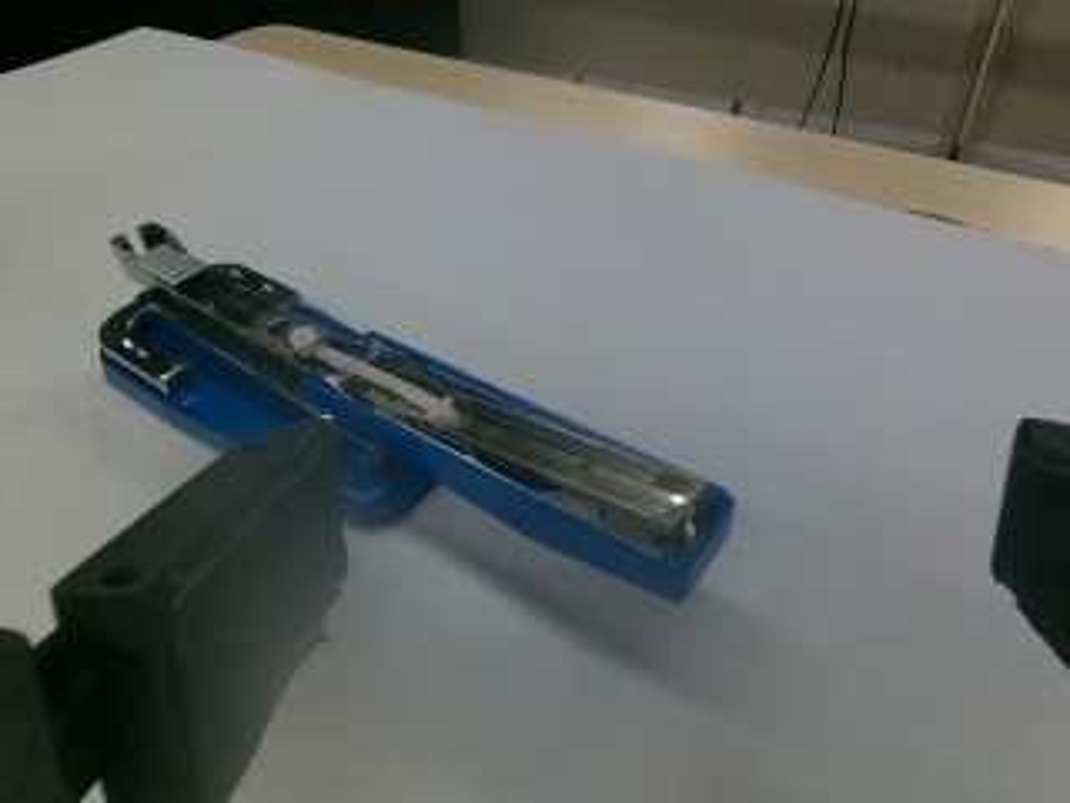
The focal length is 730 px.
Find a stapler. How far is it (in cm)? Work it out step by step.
Position in the image: (396, 409)
Edges: (355, 523), (432, 359)
Span in the image = sqrt((432 - 355)^2 + (523 - 359)^2) = 181 px
Actual span ≈ 4.7 cm
Distance from the camera = focal length * actual span / span in the image = 730 * 4.7 / 181 = 19.0 cm
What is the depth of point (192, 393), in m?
0.218
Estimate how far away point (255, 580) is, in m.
0.070
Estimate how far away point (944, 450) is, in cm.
20.5
